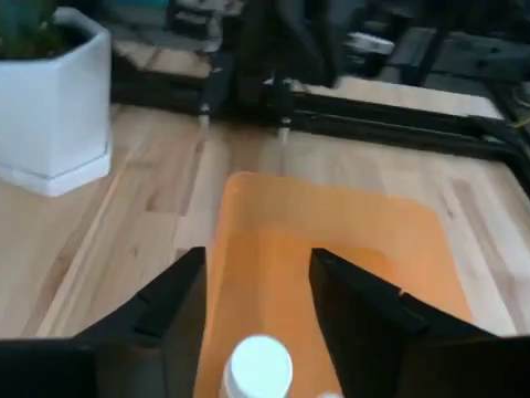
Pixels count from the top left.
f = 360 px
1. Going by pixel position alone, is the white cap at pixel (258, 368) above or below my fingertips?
below
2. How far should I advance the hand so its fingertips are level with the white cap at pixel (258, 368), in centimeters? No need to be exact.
6
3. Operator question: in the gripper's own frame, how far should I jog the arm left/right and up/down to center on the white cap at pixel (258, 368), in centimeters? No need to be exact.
right 1, down 10
